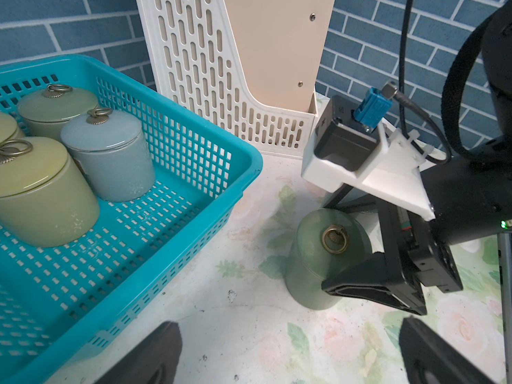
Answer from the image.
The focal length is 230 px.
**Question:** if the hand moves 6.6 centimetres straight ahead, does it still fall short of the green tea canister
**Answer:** Yep

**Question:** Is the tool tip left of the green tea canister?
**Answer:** Yep

